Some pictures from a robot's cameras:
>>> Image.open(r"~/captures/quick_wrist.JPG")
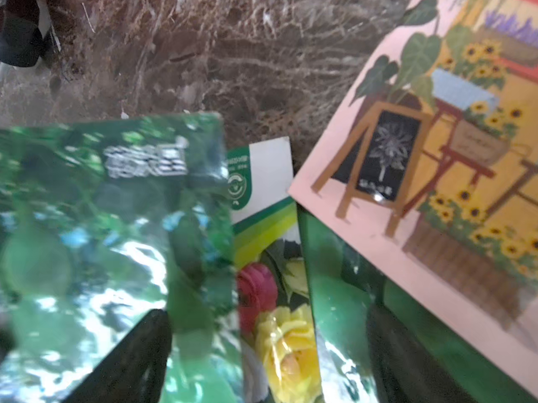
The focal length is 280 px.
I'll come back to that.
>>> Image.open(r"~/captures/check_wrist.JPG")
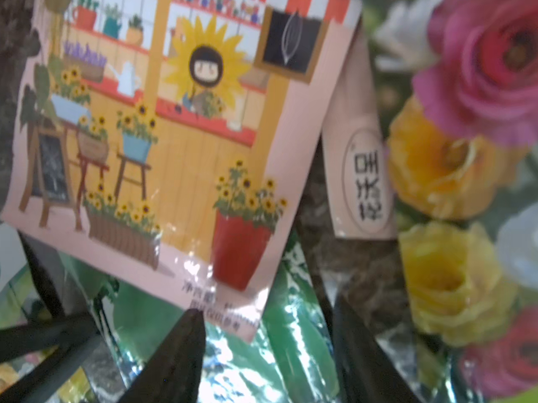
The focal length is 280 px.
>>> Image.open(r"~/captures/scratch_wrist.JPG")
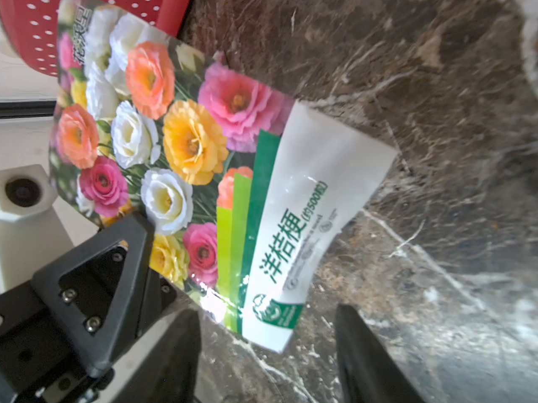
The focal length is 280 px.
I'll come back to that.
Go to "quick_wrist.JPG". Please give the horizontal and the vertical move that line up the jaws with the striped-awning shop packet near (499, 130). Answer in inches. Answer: Shift it 2.4 in to the right and 2.4 in up.
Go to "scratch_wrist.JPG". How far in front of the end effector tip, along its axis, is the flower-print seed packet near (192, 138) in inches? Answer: About 2.0 in, forward only.
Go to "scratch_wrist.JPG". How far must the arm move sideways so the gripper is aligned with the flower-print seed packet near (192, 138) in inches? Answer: Roughly 1.3 in to the left.
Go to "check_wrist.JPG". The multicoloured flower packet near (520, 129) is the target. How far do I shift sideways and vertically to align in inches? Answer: 2.2 in to the right and 2.6 in up, roughly.
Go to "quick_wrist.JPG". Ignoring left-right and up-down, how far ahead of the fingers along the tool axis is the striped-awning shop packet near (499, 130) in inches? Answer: 0.4 in forward.
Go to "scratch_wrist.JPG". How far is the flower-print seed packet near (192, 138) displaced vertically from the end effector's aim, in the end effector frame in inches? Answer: That's 1.6 in up, gripper frame.
